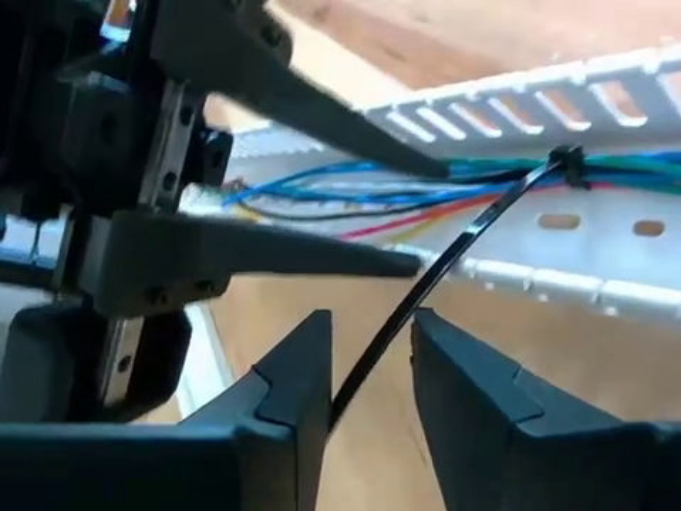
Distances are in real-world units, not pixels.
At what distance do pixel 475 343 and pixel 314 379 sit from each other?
32 millimetres

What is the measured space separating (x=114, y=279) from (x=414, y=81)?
0.145 meters

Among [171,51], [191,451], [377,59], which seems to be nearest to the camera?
[191,451]

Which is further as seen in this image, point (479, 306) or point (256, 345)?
point (256, 345)

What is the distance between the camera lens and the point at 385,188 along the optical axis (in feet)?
0.618

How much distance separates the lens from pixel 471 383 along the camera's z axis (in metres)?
0.070

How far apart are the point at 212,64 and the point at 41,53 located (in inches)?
1.69

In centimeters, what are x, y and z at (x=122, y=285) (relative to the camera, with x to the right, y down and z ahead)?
(-5.7, 0.8, 12.0)

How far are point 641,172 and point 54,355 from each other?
17.1 cm

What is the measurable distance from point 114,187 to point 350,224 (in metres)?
0.102

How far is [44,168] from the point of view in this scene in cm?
11.8

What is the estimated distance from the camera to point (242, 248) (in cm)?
12.1

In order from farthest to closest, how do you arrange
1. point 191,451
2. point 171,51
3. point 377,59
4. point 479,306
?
point 377,59 → point 479,306 → point 171,51 → point 191,451

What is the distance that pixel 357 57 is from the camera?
0.744 feet

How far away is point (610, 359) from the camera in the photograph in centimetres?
12.7

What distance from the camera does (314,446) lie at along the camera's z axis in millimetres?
73

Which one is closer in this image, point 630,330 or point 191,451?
point 191,451

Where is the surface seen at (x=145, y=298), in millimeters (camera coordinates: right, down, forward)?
(-53, 12, 126)

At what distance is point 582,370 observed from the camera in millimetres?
131

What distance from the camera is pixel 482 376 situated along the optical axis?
71 mm

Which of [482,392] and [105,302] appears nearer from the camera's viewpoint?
[482,392]

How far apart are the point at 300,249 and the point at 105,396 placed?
80 mm

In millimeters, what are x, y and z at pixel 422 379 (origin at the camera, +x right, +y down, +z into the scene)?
(17, 25, 94)
